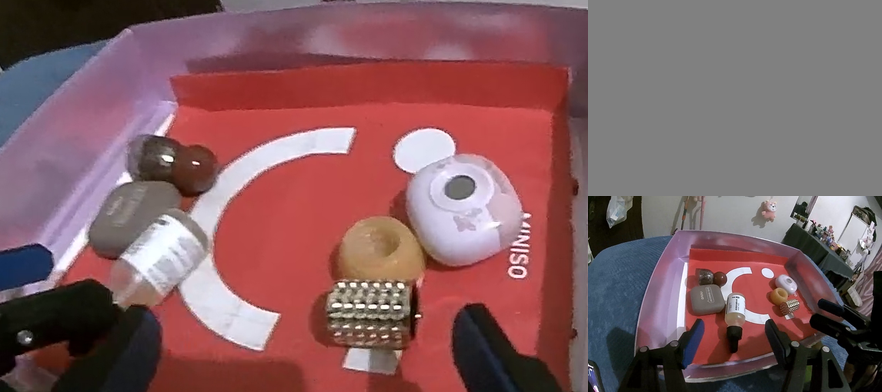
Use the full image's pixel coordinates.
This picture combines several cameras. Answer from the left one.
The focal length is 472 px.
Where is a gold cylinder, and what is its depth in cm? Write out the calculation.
Position in the image: (369, 311)
Edges: (326, 315), (419, 316)
Apparent size = √((419 - 326)² + (316 - 315)²) = 93 px
Physical size ≈ 3.4 cm
Depth = focal length · physical size / apparent size = 472 · 3.4 / 93 = 17.3 cm
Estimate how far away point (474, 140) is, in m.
0.234
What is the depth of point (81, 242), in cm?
26.3
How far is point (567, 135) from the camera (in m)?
0.216
